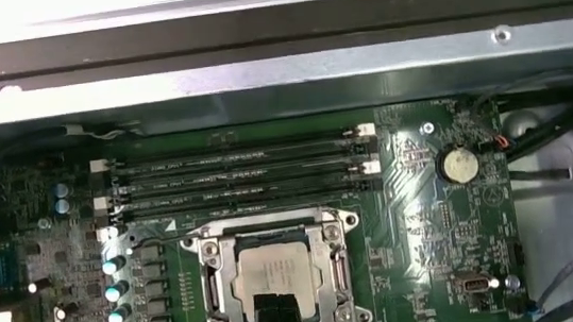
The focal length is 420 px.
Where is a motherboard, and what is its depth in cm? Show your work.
Location: (138, 244)
Endpoints: (25, 298), (519, 244)
Span in pixels = √((519 - 25)² + (298 - 244)²) = 497 px
True span ≈ 28.0 cm
Depth = focal length · true span / span in pixels = 420 · 28.0 / 497 = 23.7 cm
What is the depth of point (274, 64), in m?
0.097
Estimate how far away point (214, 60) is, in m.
0.097
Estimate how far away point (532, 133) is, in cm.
25.4
